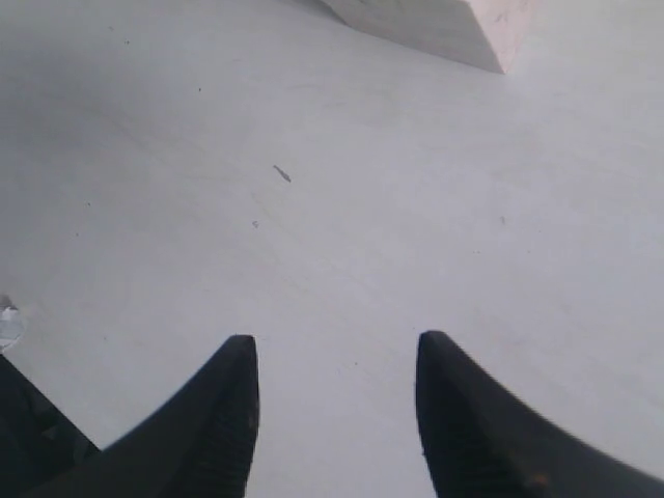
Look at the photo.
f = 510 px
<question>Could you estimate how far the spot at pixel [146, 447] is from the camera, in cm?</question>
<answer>7.3 centimeters</answer>
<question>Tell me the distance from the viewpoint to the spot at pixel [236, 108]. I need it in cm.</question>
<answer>29.2 centimeters</answer>
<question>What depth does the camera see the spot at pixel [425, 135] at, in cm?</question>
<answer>24.1 centimeters</answer>
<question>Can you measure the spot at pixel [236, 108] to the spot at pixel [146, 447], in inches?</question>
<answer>9.5 inches</answer>
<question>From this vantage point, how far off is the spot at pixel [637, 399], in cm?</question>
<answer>20.1 centimeters</answer>
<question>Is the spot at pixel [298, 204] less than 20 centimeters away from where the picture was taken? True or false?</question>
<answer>False</answer>
